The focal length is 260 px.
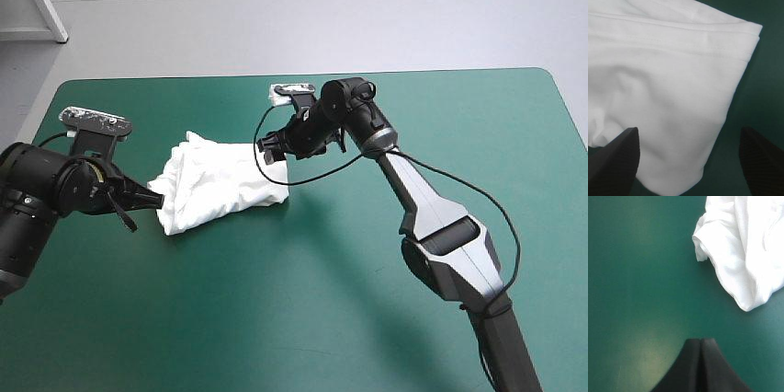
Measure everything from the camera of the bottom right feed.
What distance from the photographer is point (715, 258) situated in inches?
13.61

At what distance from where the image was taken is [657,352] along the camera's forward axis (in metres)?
0.357

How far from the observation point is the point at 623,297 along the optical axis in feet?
1.252

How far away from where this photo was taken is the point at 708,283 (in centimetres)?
35.0

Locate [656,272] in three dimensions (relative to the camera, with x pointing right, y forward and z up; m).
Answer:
(-0.043, 0.373, 0.031)

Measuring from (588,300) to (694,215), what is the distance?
0.201 m

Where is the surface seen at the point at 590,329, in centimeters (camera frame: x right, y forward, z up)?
(-13.9, 38.9, -5.1)

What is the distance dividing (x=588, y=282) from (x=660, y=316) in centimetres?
12.9

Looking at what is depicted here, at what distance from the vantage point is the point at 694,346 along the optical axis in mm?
105

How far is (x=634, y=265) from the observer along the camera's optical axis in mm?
384

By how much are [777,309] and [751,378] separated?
9.2 centimetres

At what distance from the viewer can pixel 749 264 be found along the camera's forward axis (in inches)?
12.33

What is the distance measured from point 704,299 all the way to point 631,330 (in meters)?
0.113

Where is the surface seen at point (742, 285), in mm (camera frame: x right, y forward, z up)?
(75, 336, 11)

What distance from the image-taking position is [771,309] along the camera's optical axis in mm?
324

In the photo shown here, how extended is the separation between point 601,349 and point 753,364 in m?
0.213

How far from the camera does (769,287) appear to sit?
31.6cm

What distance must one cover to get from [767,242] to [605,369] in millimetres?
277
